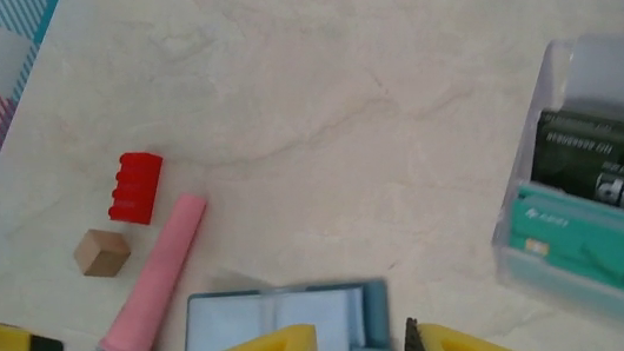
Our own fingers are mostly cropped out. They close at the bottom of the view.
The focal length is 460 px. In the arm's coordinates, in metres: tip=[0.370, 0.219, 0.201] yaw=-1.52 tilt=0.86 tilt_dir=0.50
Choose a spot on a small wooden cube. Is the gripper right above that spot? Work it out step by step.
Small wooden cube: pixel (104, 251)
Where the gripper would land: (517, 324)
Offset right in the image ≈ -0.333 m
Offset up in the image ≈ 0.059 m
Image right, in the arm's axes = (cos(yaw), sin(yaw)) = (cos(-1.52), sin(-1.52)) = (0.051, -0.999)
Image up, in the arm's axes = (-sin(yaw), cos(yaw)) = (0.999, 0.051)
Move = offset right * image right + offset up * image up = -0.333 * (0.051, -0.999) + 0.059 * (0.999, 0.051) = (0.042, 0.336) m
Target = tip + move = (0.370, 0.219) + (0.042, 0.336) = (0.412, 0.555) m
Length of the move = sqrt(0.042^2 + 0.336^2) = 0.339 m
Lined up (within 0.02 m)? 0.339 >= 0.02, so no
